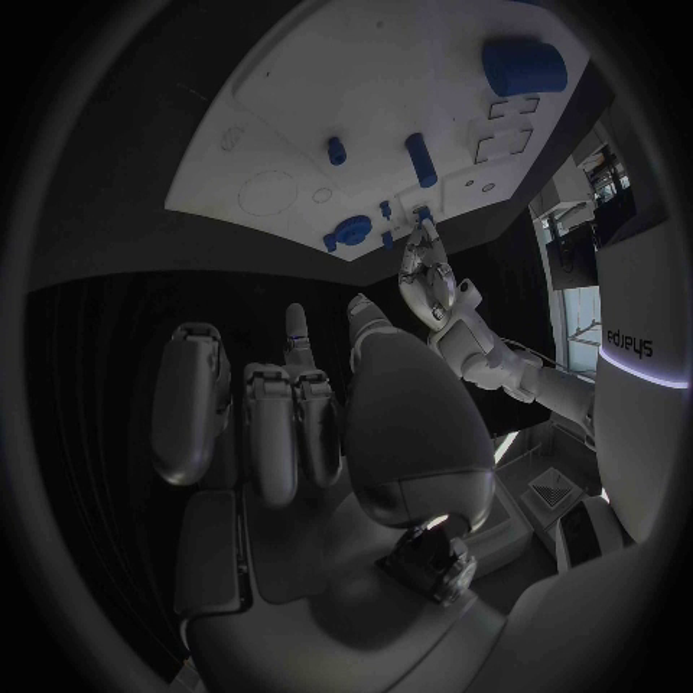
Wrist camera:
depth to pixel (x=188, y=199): 0.12 m
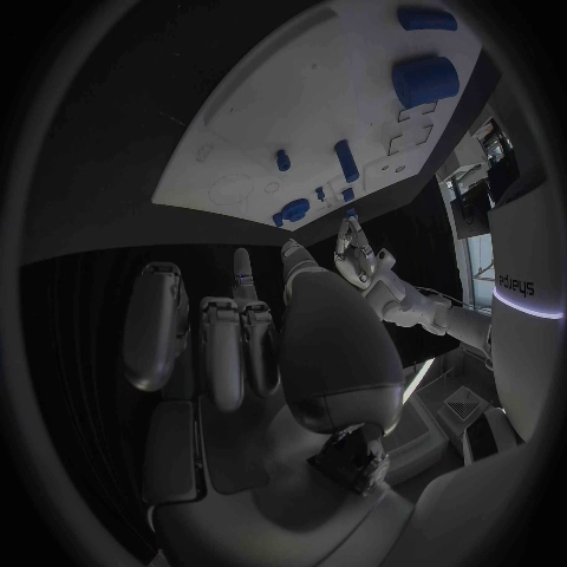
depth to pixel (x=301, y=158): 0.16 m
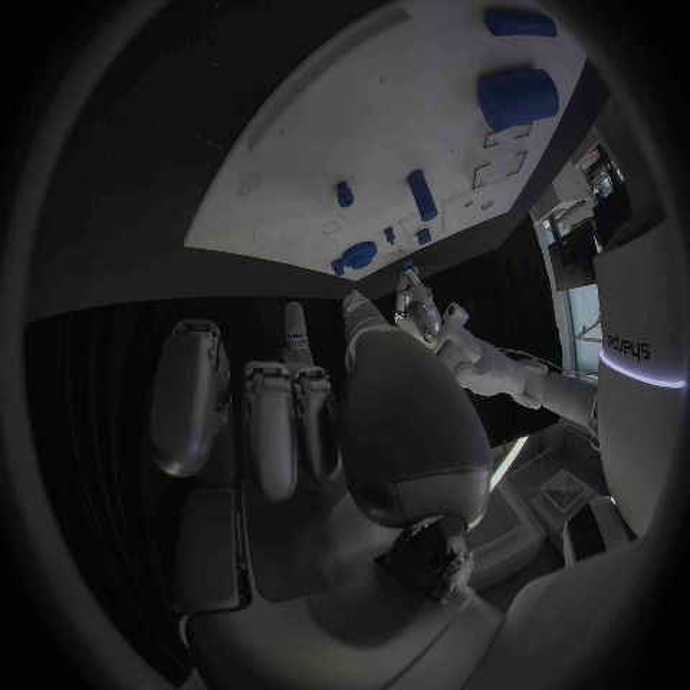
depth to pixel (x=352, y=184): 0.14 m
